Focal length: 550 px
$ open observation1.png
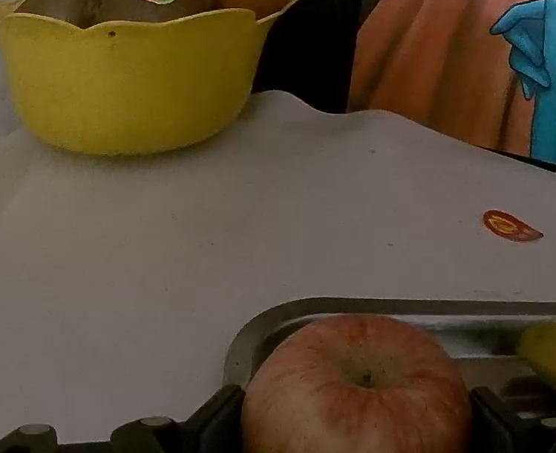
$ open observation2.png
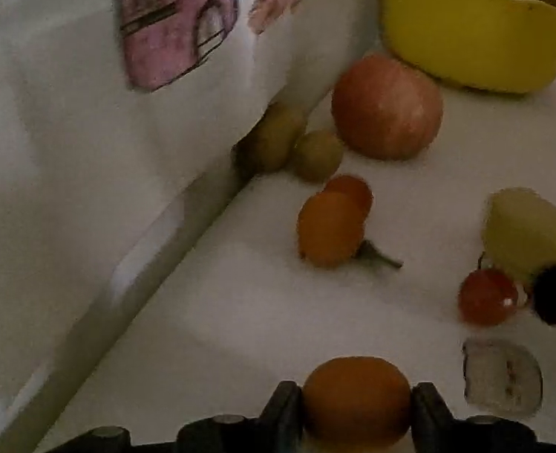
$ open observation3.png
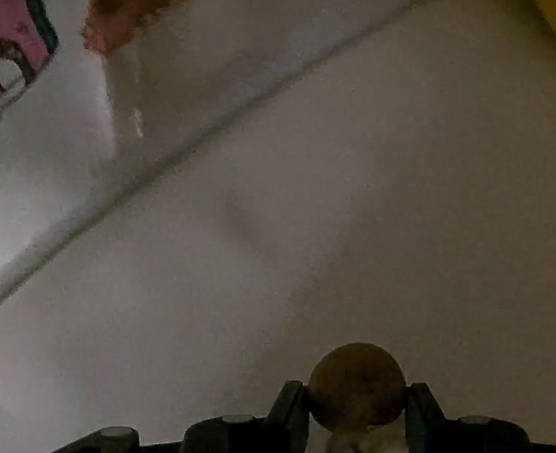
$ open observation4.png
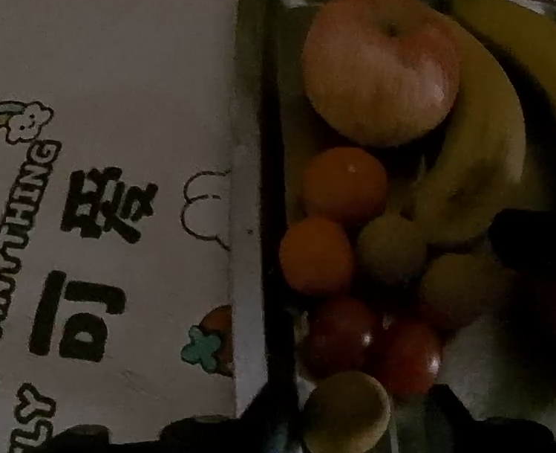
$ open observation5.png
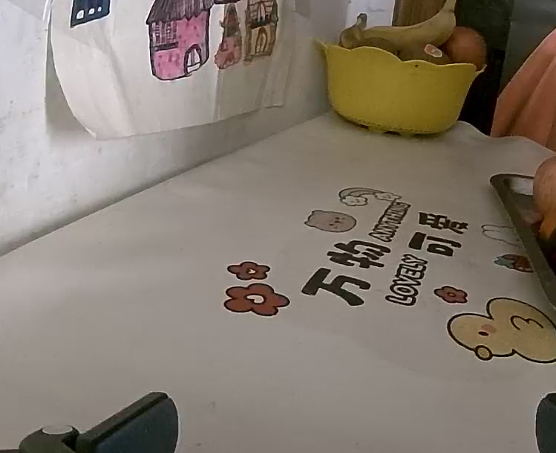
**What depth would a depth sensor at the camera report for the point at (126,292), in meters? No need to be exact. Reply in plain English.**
About 0.26 m from the camera.

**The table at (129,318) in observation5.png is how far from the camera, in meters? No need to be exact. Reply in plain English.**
0.24 m, roughly.

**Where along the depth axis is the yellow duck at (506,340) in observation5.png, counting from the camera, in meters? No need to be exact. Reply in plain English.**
It's about 0.25 m away.

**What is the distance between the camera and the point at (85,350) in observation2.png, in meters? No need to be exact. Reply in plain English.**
It's 0.18 m away.

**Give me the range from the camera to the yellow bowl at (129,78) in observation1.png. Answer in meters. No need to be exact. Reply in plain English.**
Somewhere near 0.29 m.

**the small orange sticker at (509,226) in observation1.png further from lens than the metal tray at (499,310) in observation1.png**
Yes

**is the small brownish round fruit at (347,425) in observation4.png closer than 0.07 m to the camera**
No

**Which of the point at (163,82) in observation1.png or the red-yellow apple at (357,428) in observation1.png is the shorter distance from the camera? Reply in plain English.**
The red-yellow apple at (357,428) in observation1.png.

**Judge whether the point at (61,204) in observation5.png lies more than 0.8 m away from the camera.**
No

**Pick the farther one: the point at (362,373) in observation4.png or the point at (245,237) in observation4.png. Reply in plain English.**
The point at (245,237) in observation4.png, by depth.

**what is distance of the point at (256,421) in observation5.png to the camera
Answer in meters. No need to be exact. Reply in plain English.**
It's about 0.18 m away.

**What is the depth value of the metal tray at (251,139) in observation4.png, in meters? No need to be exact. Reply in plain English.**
It's 0.21 m away.

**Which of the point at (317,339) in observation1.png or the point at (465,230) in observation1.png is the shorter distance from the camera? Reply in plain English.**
The point at (317,339) in observation1.png sits closer.

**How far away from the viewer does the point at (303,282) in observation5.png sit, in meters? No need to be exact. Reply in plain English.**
It's 0.29 m away.

